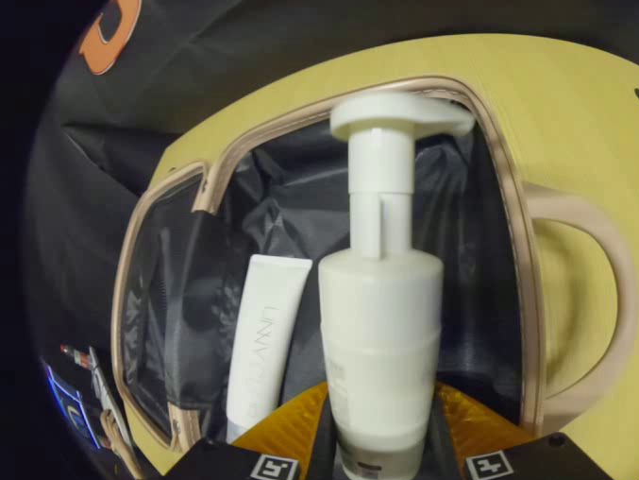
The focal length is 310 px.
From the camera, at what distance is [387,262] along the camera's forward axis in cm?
8.9

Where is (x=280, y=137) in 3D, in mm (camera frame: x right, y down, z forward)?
(-36, -102, 258)

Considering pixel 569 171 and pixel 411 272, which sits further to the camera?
pixel 569 171

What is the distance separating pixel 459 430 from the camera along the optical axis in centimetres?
8.1

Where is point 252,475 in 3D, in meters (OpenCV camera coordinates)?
(-0.024, 0.073, 0.061)

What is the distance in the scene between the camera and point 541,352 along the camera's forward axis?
0.097 meters

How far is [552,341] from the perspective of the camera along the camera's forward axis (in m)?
0.172

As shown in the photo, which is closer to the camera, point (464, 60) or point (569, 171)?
point (569, 171)

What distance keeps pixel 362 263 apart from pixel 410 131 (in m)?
0.050

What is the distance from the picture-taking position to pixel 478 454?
0.207ft

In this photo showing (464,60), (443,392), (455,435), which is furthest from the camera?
(464,60)

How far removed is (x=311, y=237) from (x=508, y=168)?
6.62 inches

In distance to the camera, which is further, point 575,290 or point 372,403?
point 575,290

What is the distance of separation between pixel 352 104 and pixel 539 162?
0.797ft

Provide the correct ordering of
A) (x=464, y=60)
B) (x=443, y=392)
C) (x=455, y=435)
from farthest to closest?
(x=464, y=60)
(x=443, y=392)
(x=455, y=435)

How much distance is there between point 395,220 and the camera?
0.300 ft

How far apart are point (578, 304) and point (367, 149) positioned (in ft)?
0.713

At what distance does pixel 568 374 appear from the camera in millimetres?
154

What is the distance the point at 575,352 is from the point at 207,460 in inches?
9.73

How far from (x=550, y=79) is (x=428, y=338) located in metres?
0.410

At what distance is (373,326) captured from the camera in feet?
0.279

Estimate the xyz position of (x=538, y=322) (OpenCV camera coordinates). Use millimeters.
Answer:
(92, 38, 103)

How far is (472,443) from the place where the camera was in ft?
0.233
